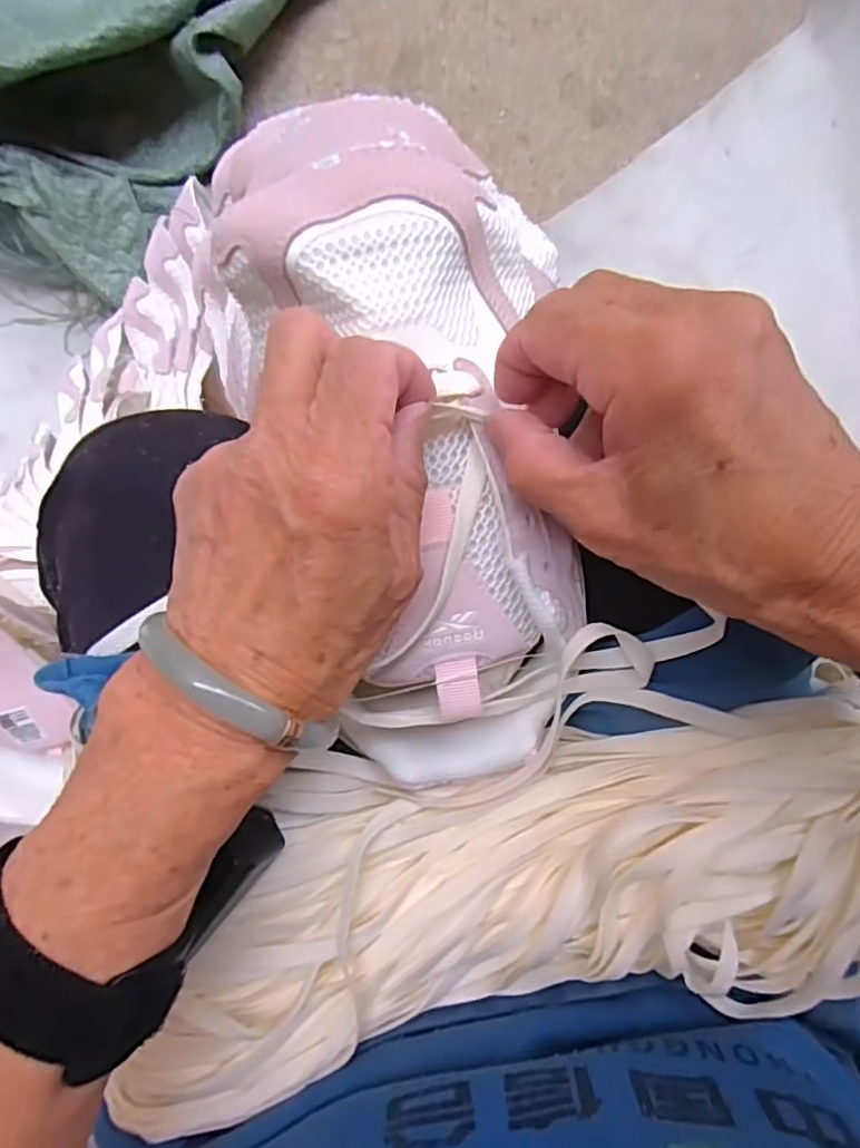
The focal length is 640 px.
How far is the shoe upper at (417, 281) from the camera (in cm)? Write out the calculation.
Edges: (365, 97), (426, 786)
Physical size: about 26.2 cm
Size in pixels = sqrt((426 - 365)^2 + (786 - 97)^2) = 692 px
Depth = focal length * physical size / size in pixels = 640 * 26.2 / 692 = 24.2 cm
